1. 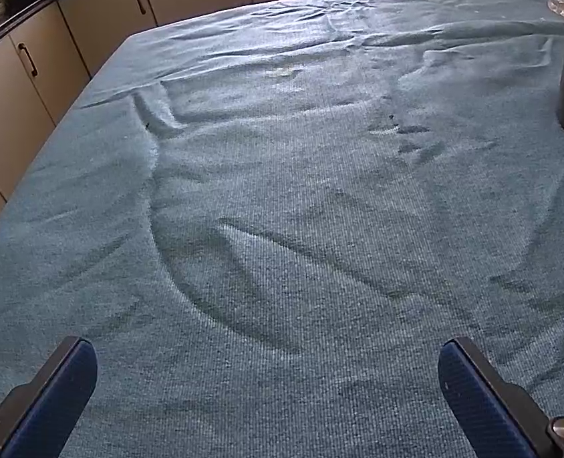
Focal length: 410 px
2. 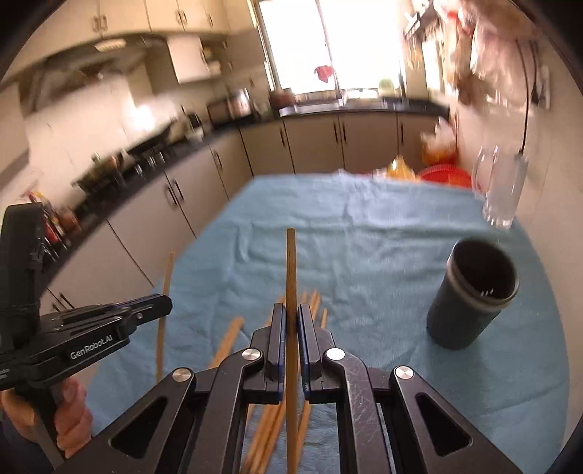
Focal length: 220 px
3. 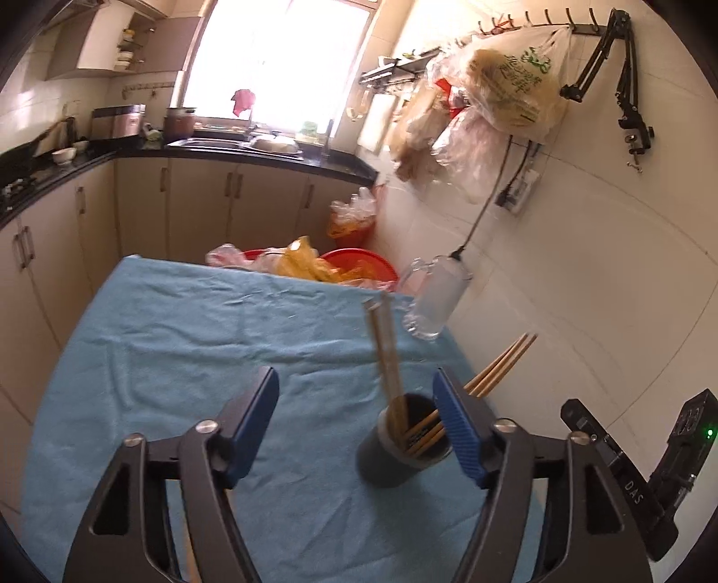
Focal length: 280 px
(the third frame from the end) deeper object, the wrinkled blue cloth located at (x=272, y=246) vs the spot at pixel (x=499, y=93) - the spot at pixel (x=499, y=93)
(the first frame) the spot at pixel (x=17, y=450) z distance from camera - 2.4 inches
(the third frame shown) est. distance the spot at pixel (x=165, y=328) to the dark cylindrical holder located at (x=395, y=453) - 14.0 inches
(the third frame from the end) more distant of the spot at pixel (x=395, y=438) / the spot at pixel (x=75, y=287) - the spot at pixel (x=75, y=287)
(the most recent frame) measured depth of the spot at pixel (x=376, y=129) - 52.4 inches
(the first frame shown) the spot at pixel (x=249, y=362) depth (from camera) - 6.4 inches
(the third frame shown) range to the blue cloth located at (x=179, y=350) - 12.7 inches
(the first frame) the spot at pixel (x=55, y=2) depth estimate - 47.6 inches
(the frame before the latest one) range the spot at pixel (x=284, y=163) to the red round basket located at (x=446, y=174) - 44.4 inches
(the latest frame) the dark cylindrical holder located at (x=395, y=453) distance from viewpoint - 8.8 inches
